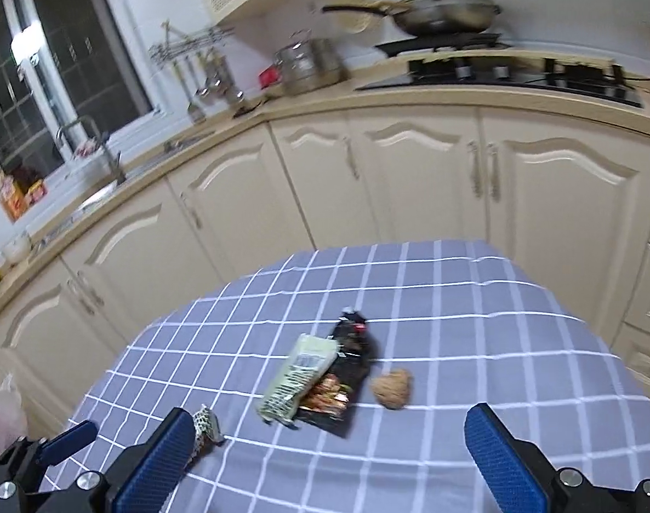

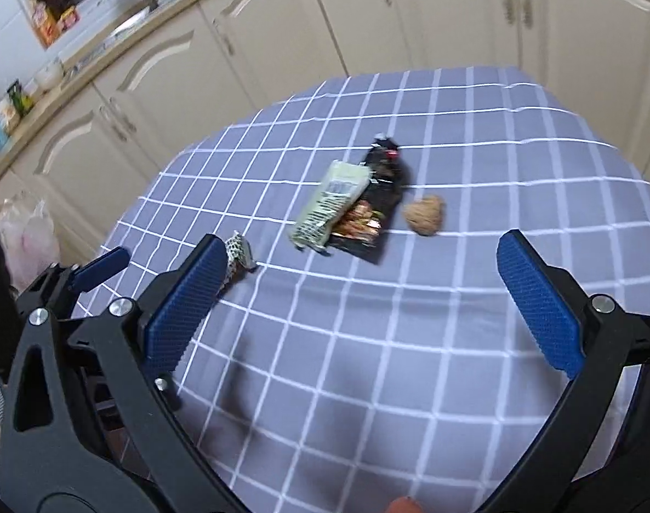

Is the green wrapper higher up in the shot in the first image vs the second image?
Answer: no
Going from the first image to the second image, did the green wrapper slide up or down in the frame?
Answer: up
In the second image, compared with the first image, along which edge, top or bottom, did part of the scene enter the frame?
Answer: bottom
